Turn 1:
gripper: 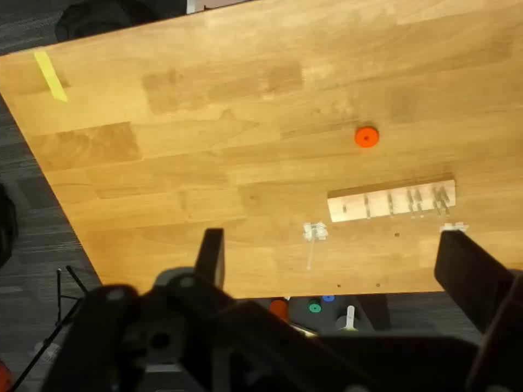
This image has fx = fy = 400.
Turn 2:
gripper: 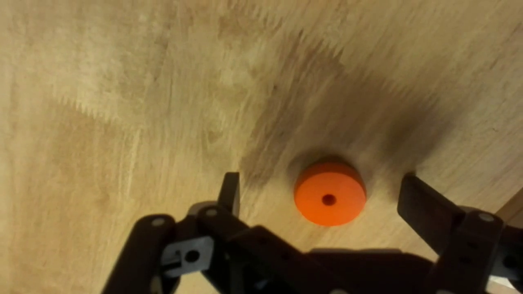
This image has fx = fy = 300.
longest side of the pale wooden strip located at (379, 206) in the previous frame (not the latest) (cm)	22
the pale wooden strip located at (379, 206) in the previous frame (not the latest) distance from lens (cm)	73
